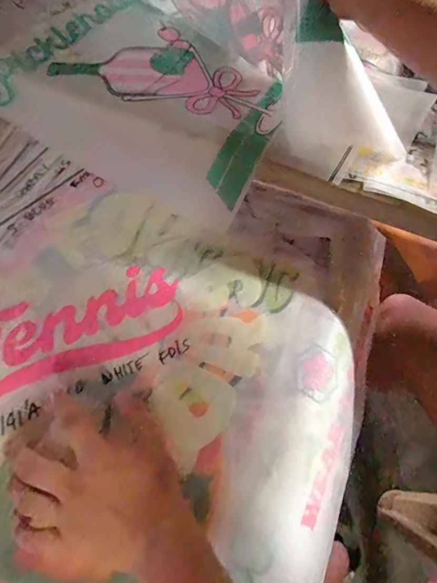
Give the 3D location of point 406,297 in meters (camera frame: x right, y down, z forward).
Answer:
(0.309, 0.008, 0.636)

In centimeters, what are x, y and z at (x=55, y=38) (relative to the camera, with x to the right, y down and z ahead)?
(-22.6, -35.4, 55.0)

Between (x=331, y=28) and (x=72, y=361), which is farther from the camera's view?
(x=72, y=361)

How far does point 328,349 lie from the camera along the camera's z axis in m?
0.468

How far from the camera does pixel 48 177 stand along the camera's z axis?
594 mm

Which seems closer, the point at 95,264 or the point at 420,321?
the point at 95,264

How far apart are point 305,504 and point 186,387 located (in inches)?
6.24

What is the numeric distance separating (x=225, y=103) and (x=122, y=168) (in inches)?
6.21

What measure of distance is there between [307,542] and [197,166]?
419mm

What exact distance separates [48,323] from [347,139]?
0.393 m

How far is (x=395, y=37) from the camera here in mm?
319

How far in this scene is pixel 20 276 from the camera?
1.786 feet

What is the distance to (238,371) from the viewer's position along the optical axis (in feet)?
1.513

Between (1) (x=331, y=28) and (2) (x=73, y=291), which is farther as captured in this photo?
(2) (x=73, y=291)

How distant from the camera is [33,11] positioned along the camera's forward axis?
23.04 inches

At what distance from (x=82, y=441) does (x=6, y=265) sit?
0.245 m

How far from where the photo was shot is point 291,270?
0.499 meters

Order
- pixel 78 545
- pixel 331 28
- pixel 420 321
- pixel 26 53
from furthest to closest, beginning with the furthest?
pixel 420 321
pixel 26 53
pixel 78 545
pixel 331 28

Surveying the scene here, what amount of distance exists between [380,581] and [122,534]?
0.707 m

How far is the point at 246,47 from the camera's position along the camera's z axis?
46.6cm

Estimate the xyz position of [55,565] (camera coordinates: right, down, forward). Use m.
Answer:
(-0.123, 0.211, 0.419)

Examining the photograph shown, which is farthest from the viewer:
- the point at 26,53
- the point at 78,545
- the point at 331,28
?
the point at 26,53

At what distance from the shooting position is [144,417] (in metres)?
0.452
